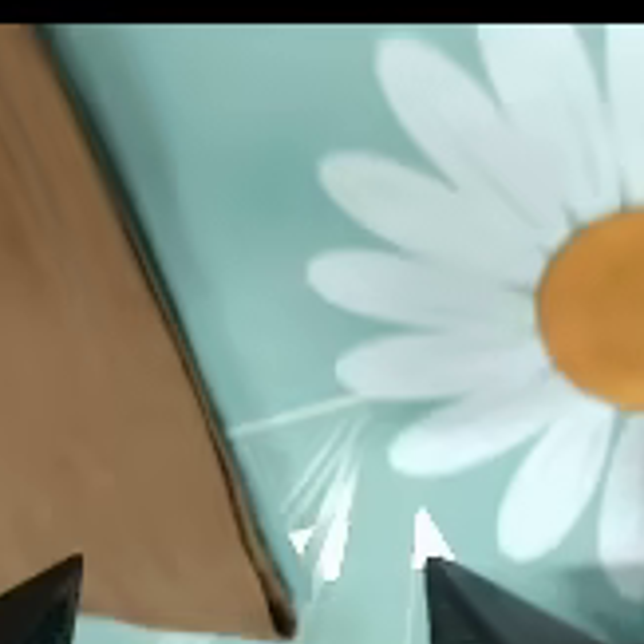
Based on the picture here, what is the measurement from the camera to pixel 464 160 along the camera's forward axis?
6.82 inches

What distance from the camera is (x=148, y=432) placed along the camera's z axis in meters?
0.239

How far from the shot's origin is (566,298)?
0.585 ft

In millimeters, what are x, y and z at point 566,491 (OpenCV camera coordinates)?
(53, 37, 200)

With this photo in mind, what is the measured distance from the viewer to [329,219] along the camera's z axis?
19.0cm

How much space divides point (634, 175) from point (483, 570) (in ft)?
0.338

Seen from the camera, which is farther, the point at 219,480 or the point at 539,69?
the point at 219,480

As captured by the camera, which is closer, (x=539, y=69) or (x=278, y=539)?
(x=539, y=69)

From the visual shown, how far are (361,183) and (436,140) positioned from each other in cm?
1.8

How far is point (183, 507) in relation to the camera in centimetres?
24.9

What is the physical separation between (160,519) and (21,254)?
3.36 inches

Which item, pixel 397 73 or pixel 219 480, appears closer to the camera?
pixel 397 73

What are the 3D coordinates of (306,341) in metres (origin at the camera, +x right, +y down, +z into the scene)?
(-0.004, 0.005, 0.207)

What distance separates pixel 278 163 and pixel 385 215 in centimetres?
2.4

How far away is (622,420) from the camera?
18.7 centimetres

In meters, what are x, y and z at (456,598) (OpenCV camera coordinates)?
(0.026, 0.053, 0.173)

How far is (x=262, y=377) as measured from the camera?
217mm

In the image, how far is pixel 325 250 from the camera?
0.194 meters

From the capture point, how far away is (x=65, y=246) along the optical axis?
218 millimetres

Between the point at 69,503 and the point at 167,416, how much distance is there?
59 mm
